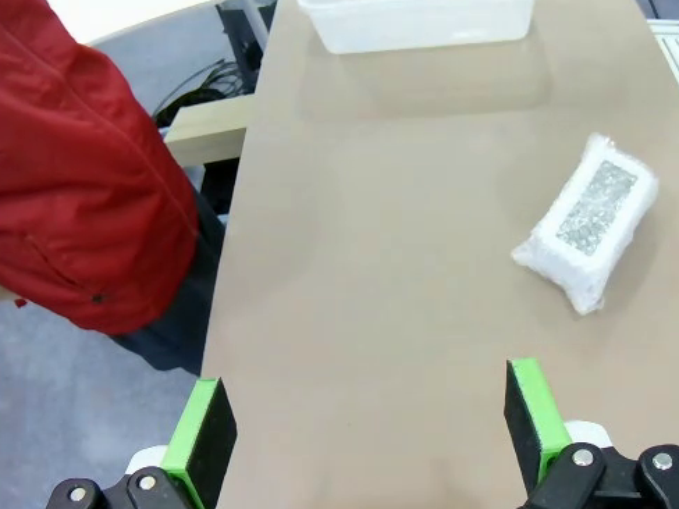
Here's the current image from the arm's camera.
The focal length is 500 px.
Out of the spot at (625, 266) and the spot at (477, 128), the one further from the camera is the spot at (477, 128).
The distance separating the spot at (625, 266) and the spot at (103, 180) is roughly 59.8 centimeters.
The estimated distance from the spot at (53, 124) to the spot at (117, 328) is 34.9 centimeters.
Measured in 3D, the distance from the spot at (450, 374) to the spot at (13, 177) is 50.3 centimeters.
